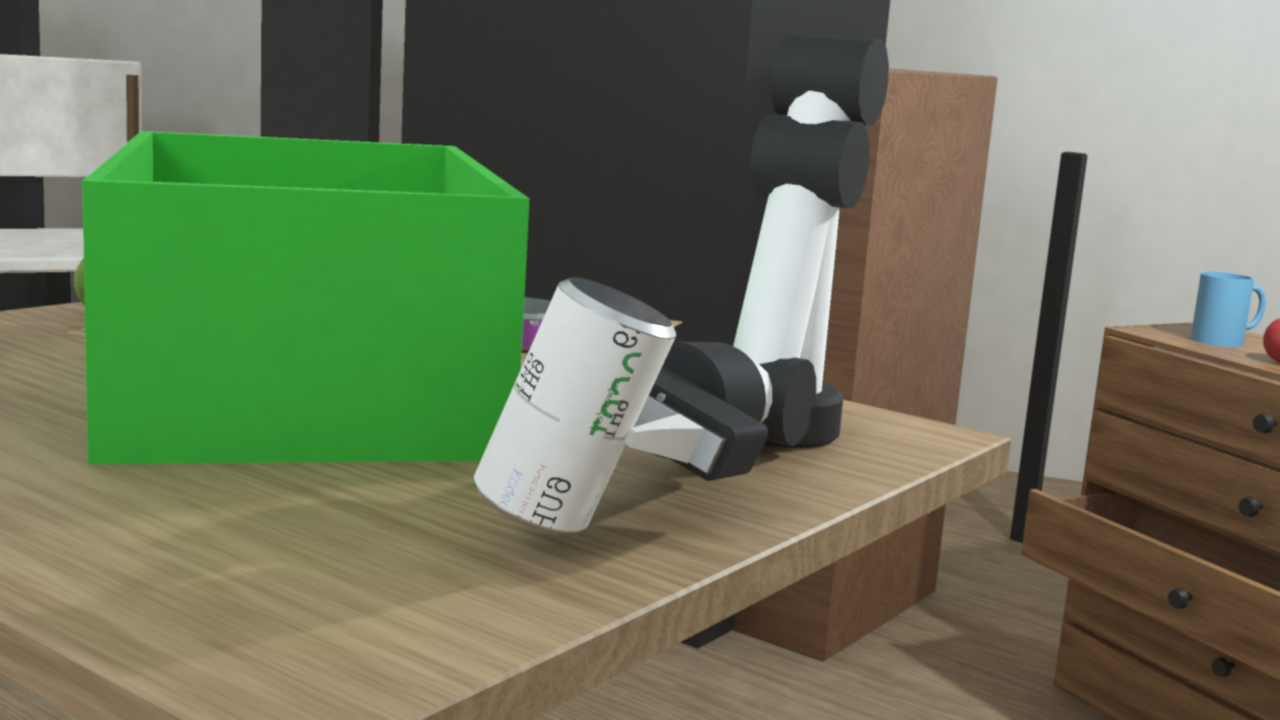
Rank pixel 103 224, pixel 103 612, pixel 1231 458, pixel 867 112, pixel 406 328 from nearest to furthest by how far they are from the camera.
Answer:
pixel 103 612
pixel 103 224
pixel 406 328
pixel 867 112
pixel 1231 458

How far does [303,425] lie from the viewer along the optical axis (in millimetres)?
866

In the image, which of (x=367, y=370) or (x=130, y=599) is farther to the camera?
(x=367, y=370)

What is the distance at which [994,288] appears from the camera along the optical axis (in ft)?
11.12

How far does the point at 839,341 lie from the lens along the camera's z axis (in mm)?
2194

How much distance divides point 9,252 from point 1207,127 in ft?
8.64

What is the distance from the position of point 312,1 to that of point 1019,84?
1629 millimetres

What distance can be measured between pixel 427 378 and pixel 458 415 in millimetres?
32

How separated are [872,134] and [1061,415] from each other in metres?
1.53

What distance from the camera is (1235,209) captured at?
10.508 feet

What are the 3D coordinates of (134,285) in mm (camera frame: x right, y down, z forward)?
(-297, -44, 822)

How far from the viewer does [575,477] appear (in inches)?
27.97

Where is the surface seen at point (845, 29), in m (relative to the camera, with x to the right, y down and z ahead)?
(0.341, -0.549, 2.320)

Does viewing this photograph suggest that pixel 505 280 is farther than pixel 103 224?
Yes

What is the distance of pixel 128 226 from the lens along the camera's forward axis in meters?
0.81

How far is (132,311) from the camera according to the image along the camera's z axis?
0.83 metres

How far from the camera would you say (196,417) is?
0.85m

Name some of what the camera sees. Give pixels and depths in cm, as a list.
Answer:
- can (573, 407): 69.9 cm
